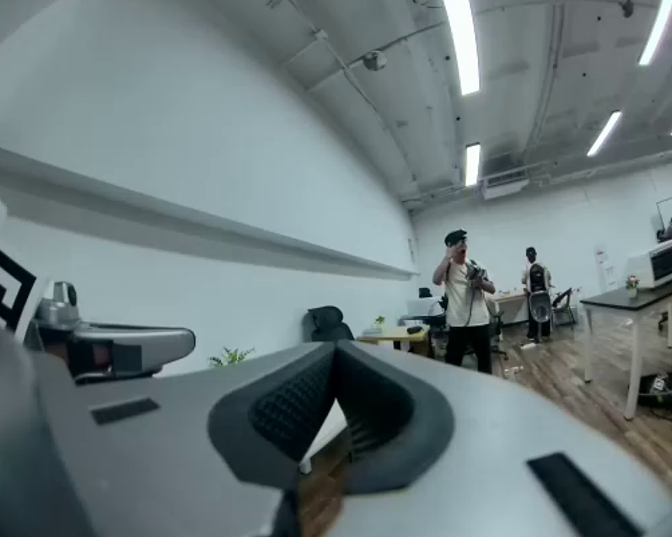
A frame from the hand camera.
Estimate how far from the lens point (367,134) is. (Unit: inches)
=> Approximately 95.2 in.
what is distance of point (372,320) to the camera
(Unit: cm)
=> It's about 230.1 cm away.
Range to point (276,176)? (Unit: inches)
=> I'd estimate 46.3 in.
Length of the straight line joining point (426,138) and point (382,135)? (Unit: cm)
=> Looks like 77.2 cm.
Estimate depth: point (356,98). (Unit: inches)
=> About 72.9 in from the camera.
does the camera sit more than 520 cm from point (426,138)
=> No.
